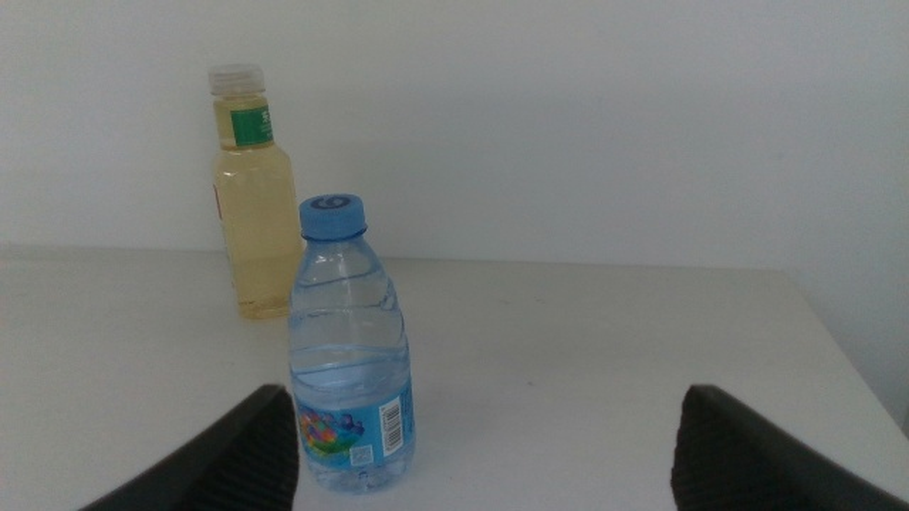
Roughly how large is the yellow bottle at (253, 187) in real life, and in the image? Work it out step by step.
Real span ≈ 20.9 cm
Edge pixels: (235, 65), (273, 316)
Span in the image = √((273 − 235)² + (316 − 65)²) = 254 px
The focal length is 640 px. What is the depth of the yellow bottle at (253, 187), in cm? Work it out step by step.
Depth = focal length × real span / span in the image = 640 × 20.9 / 254 = 52.7 cm
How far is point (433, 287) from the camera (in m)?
0.60
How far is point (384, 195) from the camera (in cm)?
65.0
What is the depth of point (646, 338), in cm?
50.8
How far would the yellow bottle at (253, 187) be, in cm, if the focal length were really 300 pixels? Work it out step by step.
Depth = focal length × real span / span in the image = 300 × 20.9 / 254 = 24.7 cm
